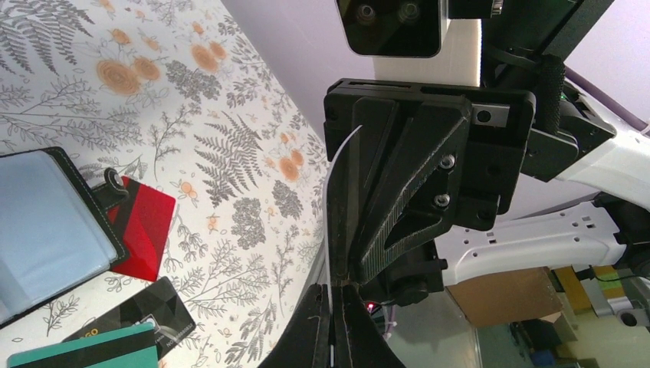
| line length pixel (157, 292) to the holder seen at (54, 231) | 3.5 inches. |
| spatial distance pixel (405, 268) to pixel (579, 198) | 18.1 inches. |
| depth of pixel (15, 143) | 9.4 inches. |
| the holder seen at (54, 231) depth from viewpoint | 9.0 inches. |
